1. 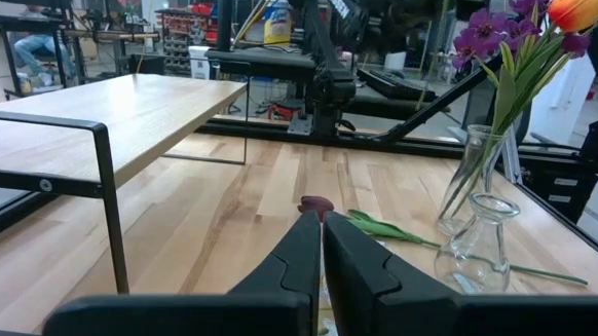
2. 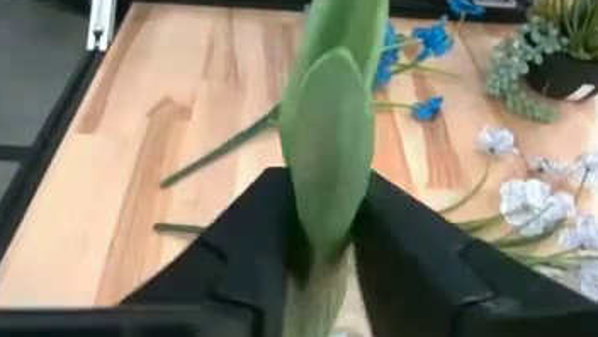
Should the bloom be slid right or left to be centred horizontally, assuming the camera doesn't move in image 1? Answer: left
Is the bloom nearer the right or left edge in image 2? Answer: right
